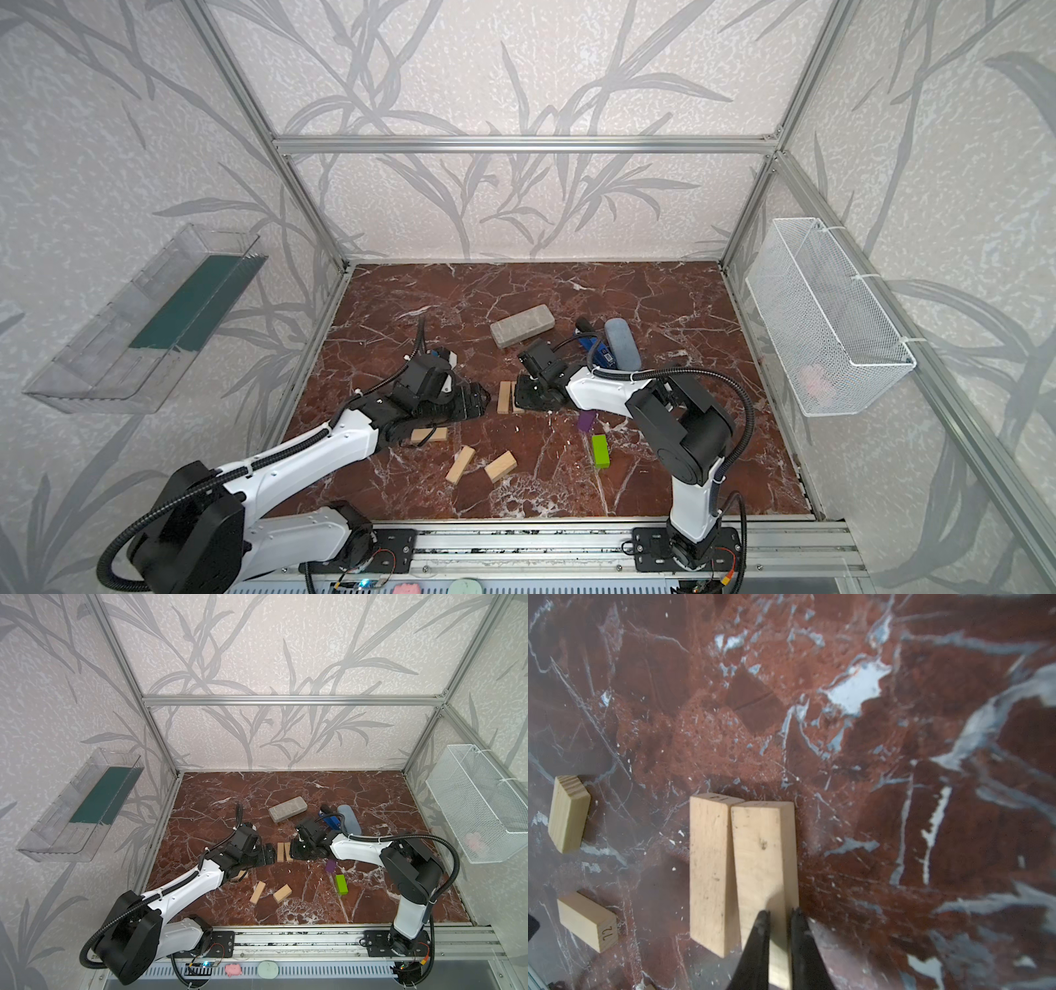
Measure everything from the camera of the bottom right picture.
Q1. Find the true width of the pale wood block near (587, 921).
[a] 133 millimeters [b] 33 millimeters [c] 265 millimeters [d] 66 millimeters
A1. b

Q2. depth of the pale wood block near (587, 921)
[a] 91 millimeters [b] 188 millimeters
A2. b

